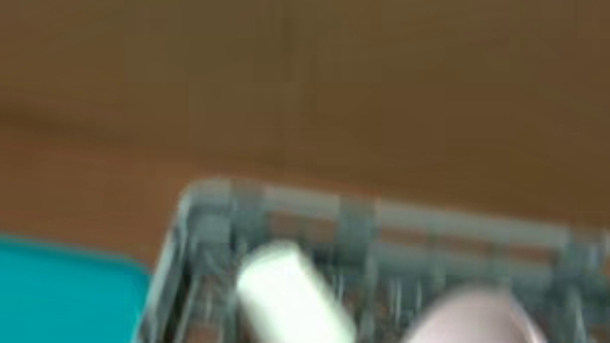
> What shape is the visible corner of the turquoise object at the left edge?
Rounded
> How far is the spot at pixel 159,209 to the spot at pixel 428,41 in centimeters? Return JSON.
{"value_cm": 32.2}
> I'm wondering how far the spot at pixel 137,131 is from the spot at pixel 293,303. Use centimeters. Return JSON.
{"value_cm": 35.6}
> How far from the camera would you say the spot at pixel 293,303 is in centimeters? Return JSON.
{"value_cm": 47.0}
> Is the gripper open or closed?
I can't tell, because the gripper's fingers can't be clearly made out in this blurry photo.
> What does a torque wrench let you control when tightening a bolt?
It lets you control how much turning force is applied to the bolt.
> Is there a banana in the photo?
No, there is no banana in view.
